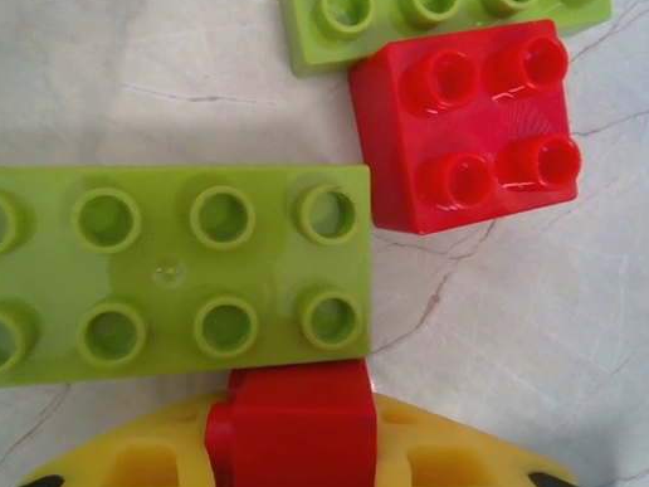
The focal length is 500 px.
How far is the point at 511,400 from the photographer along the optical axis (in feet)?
0.37

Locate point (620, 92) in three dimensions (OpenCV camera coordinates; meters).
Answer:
(0.065, -0.033, 0.113)

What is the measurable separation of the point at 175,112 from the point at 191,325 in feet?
0.13

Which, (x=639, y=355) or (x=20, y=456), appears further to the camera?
(x=639, y=355)

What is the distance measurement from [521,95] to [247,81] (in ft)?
0.16

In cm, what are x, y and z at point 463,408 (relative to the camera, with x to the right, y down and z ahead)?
(3.0, 3.6, 10.9)

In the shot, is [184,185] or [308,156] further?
[308,156]

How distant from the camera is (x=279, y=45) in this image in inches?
3.61

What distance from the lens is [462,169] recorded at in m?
0.08

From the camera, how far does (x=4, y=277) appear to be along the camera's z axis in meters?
0.07

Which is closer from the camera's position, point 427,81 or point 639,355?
point 427,81

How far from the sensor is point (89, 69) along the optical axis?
8.3 cm

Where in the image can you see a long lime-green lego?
[151, 274]

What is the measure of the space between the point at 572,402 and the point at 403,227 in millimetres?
65

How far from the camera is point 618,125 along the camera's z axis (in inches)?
4.45

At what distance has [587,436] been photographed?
0.389 feet

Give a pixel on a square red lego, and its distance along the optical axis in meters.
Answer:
[468,127], 0.084 meters

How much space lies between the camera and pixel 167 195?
7.1 centimetres
